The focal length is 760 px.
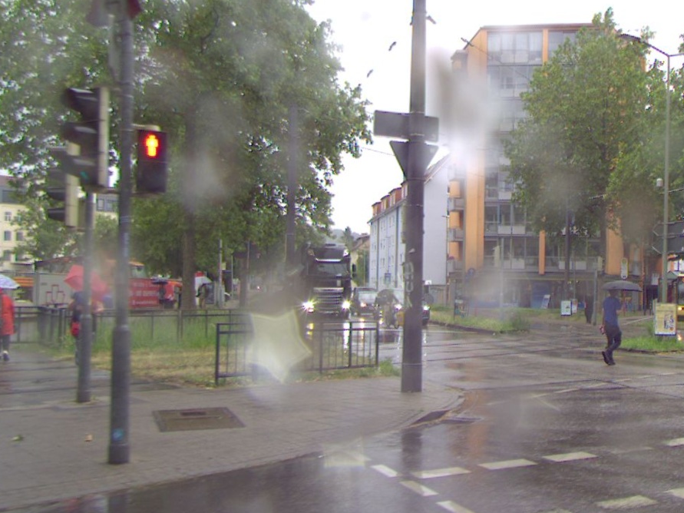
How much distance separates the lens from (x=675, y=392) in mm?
9937

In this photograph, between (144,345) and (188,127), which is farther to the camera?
(188,127)

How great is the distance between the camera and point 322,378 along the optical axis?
12.8 meters

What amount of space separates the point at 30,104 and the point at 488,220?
43.6 m

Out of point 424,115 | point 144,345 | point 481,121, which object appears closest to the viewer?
point 424,115

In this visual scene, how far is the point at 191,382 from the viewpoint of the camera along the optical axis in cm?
1241

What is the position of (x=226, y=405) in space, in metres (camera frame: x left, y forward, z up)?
(1.42, 9.82, -1.81)

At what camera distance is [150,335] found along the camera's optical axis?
1936cm

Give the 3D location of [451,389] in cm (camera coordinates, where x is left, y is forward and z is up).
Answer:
(-169, 1148, -197)

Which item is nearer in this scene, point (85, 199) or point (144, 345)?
point (85, 199)

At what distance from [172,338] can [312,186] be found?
1753cm

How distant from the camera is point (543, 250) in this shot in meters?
61.0

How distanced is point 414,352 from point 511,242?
2090 inches

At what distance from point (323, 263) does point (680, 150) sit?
20701mm

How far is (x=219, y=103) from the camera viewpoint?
24789 mm

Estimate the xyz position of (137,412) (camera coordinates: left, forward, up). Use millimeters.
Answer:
(2414, 9451, -1802)

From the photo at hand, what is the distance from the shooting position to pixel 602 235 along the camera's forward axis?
59629mm

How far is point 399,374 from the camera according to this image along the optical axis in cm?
1182

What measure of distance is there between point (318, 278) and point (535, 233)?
26973 millimetres

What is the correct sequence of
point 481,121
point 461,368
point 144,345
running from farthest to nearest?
point 481,121
point 461,368
point 144,345

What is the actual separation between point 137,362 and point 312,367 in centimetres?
353

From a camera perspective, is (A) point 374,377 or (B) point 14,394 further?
(A) point 374,377

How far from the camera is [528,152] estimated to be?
51840mm
